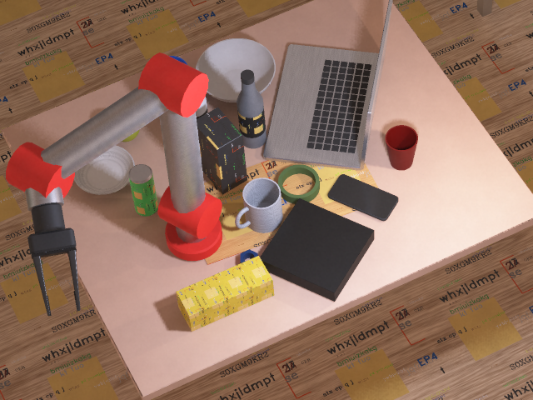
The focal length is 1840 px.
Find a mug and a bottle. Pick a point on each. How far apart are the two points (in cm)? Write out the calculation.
Mug: pixel (261, 206), depth ≈ 412.6 cm
Bottle: pixel (251, 112), depth ≈ 412.0 cm
Difference in the image plane ≈ 21.0 cm
Depth difference = 412.6 - 412.0 = 0.6 cm
Distance = √(difference in the image plane² + depth difference²) = √(21.0² + 0.6²) = 21.0 cm
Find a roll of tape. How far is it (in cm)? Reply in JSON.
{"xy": [299, 171], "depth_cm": 416.9}
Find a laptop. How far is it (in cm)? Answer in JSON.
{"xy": [326, 105], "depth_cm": 427.1}
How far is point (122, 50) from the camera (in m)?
5.576
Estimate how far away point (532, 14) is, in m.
5.569
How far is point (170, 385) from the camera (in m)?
3.885
